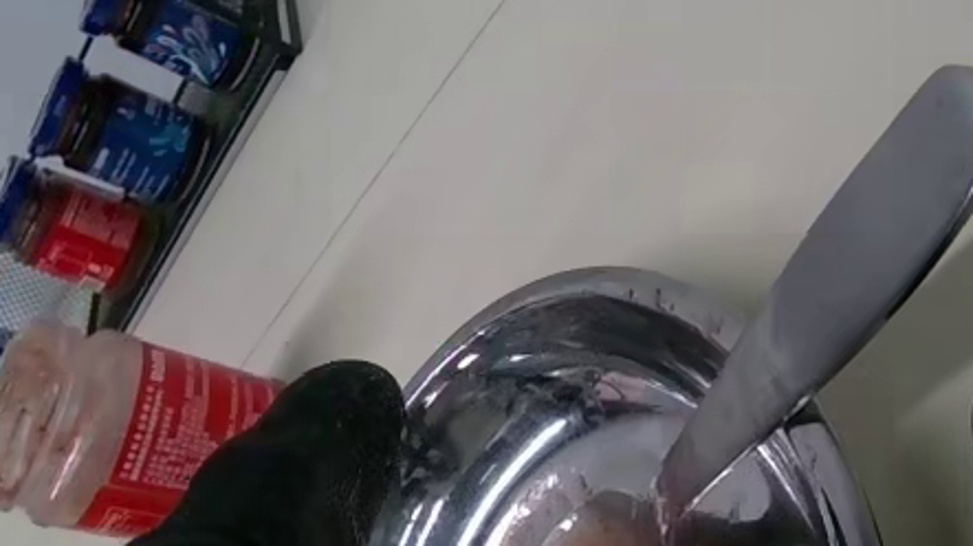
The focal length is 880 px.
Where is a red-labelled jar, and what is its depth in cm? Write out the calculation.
Position in the image: (86, 238)
Endpoints: (50, 274), (84, 188)
Size in pixels = sqrt((84 - 50)**2 + (274 - 188)**2) = 92 px
True size ~ 5.3 cm
Distance = focal length * true size / size in pixels = 880 * 5.3 / 92 = 50.7 cm
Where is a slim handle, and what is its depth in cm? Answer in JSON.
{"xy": [956, 139], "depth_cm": 7.3}
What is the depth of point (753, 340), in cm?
9.9
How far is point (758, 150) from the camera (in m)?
0.17
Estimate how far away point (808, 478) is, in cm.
9.7
